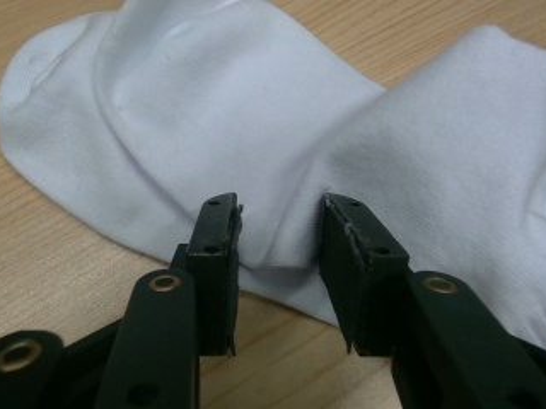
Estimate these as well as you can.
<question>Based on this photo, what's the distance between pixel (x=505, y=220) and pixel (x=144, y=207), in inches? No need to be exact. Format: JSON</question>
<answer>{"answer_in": 4}</answer>
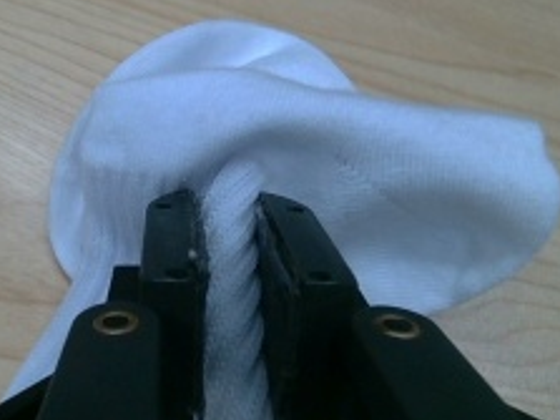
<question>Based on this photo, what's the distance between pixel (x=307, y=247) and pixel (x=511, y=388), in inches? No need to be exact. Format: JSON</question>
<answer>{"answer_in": 3}</answer>
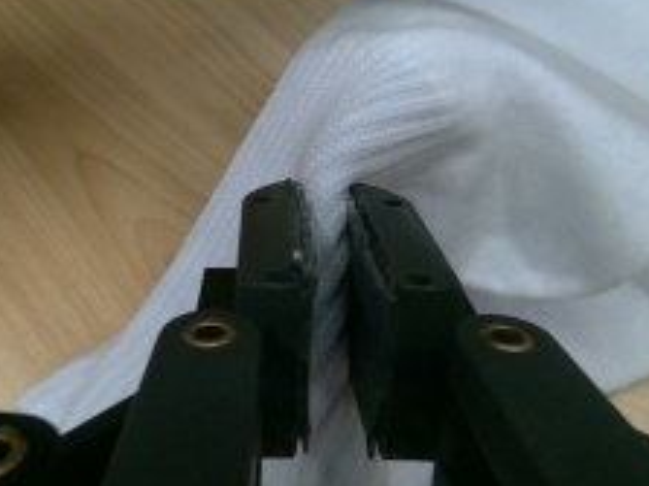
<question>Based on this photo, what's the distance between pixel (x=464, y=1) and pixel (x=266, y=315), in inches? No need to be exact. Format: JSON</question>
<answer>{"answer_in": 6}</answer>
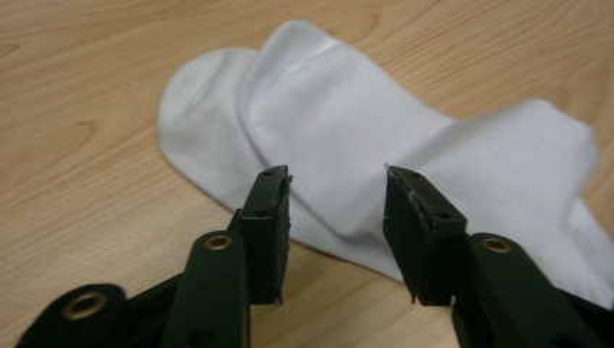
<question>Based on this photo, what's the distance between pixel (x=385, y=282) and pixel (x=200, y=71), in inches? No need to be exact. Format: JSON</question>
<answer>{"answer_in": 5}</answer>
